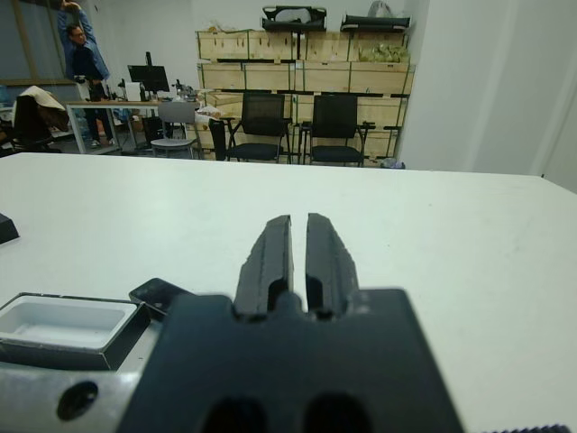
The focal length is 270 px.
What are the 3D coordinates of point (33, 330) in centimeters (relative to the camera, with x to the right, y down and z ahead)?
(-20.2, 7.6, 19.9)

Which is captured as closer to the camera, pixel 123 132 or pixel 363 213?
pixel 363 213

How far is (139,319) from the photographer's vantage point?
19.9 cm

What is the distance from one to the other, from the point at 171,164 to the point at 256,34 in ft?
8.588

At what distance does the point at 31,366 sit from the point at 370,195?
47.2cm

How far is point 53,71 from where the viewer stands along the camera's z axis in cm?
363.3

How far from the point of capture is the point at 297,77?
105.36 inches

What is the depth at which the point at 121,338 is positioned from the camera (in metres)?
0.180

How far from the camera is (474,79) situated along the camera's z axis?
6.173 feet

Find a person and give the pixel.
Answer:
[87, 59]

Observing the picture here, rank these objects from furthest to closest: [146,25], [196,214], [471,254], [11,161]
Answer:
[146,25] → [11,161] → [196,214] → [471,254]

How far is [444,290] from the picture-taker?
0.857ft

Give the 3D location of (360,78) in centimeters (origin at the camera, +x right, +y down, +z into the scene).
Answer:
(60.9, -149.6, 260.6)

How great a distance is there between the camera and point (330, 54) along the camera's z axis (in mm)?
2551

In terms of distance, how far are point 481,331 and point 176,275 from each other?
0.279 metres

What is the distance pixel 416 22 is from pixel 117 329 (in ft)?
10.109

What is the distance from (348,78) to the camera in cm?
261.5

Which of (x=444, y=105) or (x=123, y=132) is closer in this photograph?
(x=444, y=105)
